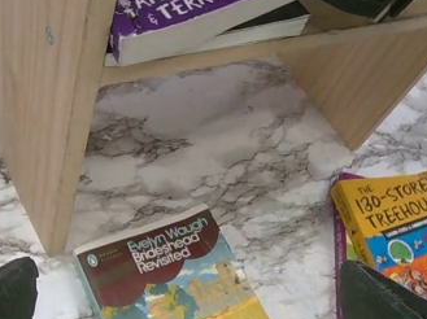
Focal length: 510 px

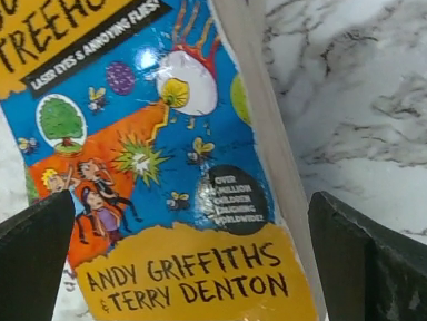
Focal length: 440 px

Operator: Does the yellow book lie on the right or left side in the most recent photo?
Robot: left
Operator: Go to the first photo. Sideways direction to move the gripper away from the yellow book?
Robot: left
